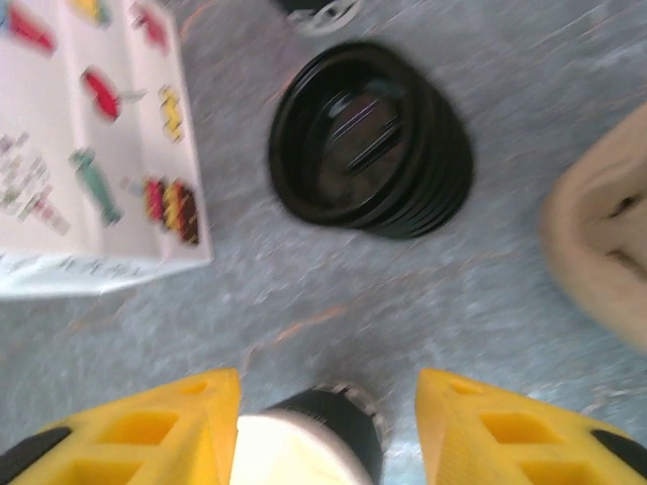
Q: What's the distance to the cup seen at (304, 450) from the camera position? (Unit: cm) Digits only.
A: 15.3
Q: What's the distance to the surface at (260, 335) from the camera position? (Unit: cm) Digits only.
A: 28.2
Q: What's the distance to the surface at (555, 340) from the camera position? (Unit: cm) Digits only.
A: 22.5
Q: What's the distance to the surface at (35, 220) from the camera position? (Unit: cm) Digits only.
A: 17.4
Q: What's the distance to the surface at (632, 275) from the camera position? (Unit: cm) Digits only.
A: 16.5
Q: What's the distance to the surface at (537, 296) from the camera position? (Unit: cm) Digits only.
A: 23.0
